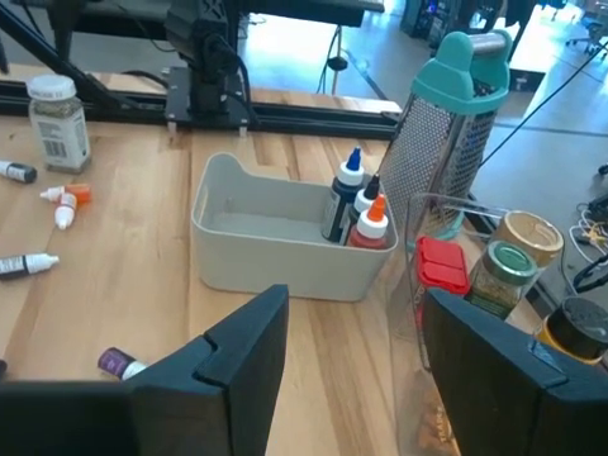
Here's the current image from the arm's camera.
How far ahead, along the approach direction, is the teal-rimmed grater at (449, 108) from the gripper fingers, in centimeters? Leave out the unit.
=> 35.0
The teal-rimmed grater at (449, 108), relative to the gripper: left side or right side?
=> right
